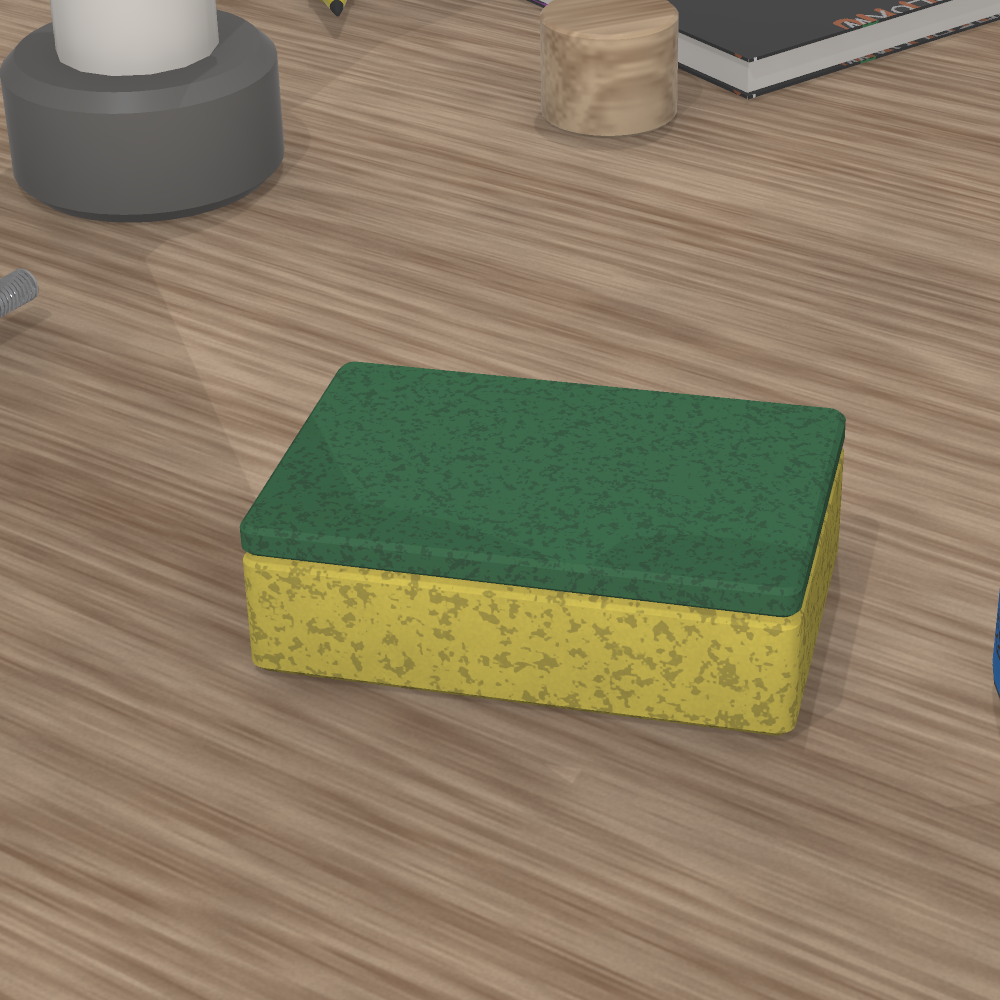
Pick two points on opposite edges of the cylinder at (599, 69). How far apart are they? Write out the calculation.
True size ≈ 3.7 cm
Opposite edges: (541, 69), (677, 69)
Size in the image = 677 - 541 = 136 px
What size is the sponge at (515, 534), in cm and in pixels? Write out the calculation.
True size ≈ 10.7 cm
Opposite edges: (254, 501), (831, 575)
Size in the image = sqrt((831 - 254)^2 + (575 - 501)^2) = 582 px
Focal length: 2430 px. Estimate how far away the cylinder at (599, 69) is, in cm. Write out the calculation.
Distance from the camera = focal length * true size / size in the image = 2430 * 3.7 / 136 = 66.1 cm
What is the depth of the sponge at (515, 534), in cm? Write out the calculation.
Distance from the camera = focal length * true size / size in the image = 2430 * 10.7 / 582 = 44.7 cm
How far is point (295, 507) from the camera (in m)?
0.434
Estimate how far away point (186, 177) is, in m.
0.607
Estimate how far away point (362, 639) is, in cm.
43.4
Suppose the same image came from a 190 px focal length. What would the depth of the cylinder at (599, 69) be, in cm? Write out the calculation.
Distance from the camera = focal length * true size / size in the image = 190 * 3.7 / 136 = 5.2 cm
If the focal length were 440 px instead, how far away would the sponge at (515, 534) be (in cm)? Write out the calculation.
Distance from the camera = focal length * true size / size in the image = 440 * 10.7 / 582 = 8.1 cm
